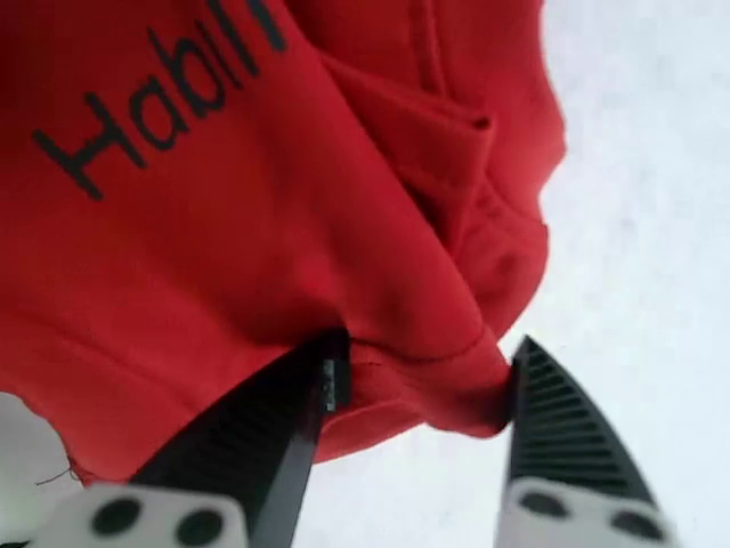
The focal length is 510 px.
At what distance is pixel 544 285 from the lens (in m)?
0.13

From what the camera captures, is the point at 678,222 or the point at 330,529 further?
the point at 330,529

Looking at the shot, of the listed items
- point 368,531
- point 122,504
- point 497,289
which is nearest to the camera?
point 122,504

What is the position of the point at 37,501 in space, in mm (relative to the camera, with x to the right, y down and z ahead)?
(-123, 82, 185)

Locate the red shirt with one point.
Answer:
[228, 194]

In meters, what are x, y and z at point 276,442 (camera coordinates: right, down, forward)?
(-0.018, 0.030, 0.093)

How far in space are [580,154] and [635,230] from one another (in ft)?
0.08

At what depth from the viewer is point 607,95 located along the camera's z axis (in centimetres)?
11.0

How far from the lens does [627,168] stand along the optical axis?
0.382 ft

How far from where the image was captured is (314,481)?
0.564 feet

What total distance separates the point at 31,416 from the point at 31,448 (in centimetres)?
1.5

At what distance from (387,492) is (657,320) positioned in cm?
10.0

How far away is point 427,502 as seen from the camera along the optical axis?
0.17 meters

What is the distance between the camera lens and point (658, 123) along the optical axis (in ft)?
0.37

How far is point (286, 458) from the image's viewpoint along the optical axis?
92 mm

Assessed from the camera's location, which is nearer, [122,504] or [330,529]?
[122,504]

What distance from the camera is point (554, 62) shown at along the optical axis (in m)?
0.11

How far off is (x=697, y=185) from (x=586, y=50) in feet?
0.13
